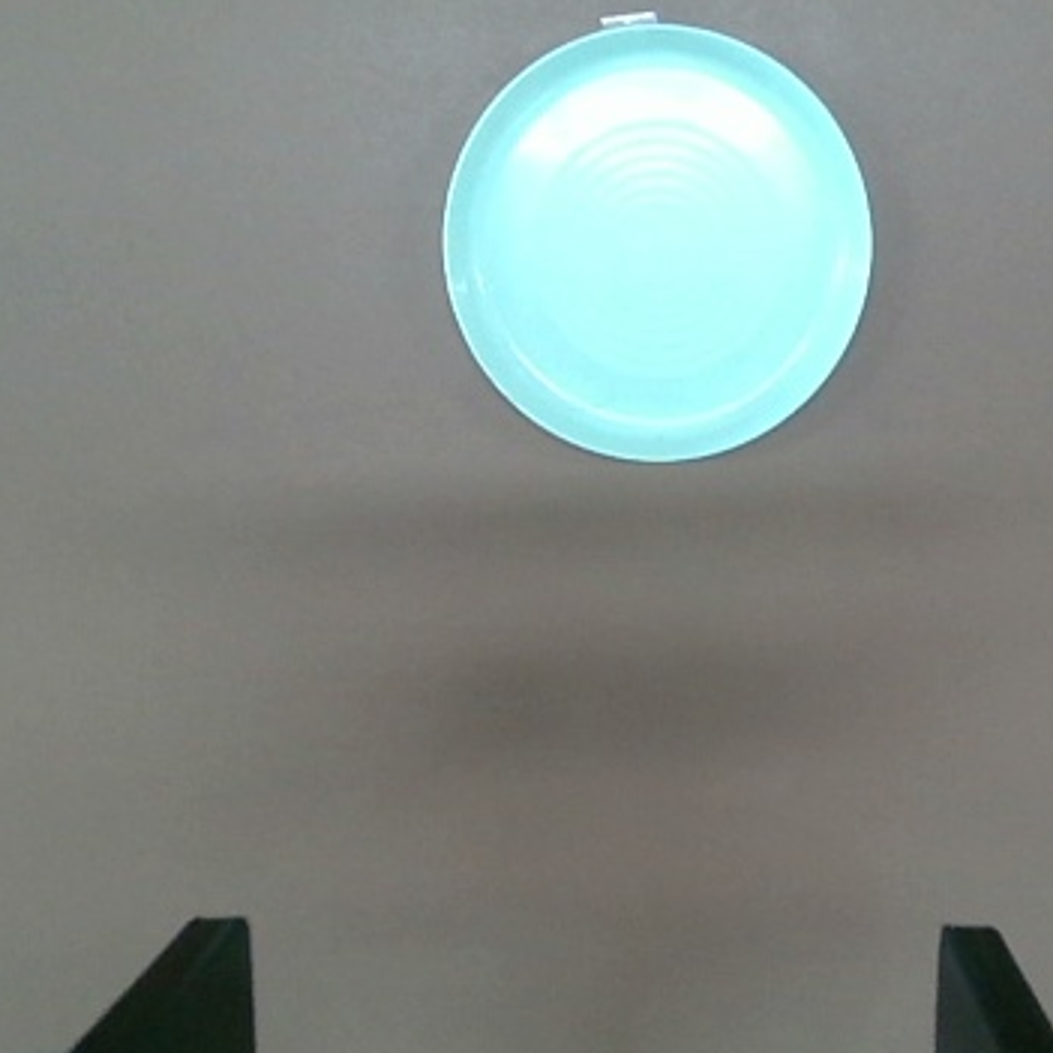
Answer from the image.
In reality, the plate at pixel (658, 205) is 18.6 cm wide.
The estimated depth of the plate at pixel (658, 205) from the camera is 51.1 cm.
